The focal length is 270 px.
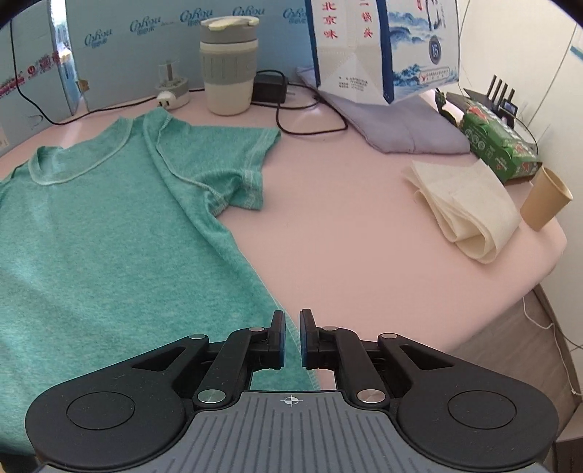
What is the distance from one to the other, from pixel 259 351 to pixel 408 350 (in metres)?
0.05

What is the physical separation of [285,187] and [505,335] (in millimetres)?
1370

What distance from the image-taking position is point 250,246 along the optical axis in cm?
24.6

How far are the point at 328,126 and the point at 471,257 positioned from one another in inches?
10.74

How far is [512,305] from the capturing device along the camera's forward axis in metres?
0.25

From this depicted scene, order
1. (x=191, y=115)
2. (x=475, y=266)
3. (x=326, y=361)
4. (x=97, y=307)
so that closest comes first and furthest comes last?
(x=326, y=361), (x=97, y=307), (x=475, y=266), (x=191, y=115)

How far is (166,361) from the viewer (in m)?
0.07

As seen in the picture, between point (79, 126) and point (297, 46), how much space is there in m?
0.43

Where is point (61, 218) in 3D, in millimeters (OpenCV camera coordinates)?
(-271, -38, 231)

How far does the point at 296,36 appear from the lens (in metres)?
0.38

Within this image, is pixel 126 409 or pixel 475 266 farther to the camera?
pixel 475 266

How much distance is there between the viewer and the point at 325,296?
0.23 m

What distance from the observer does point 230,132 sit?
331mm

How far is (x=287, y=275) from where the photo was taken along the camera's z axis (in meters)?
0.23

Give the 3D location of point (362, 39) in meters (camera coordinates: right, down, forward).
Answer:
(0.096, -0.294, 0.283)

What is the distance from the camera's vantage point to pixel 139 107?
37.9 cm

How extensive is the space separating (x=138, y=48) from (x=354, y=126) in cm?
39.8

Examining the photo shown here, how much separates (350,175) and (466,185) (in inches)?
6.21

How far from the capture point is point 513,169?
1.118 ft

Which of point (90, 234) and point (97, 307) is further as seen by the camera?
point (90, 234)

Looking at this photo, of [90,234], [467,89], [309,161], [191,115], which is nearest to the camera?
[90,234]

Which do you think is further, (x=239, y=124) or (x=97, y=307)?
(x=239, y=124)

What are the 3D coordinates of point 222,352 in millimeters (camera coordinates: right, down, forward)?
(-22, 31, 78)
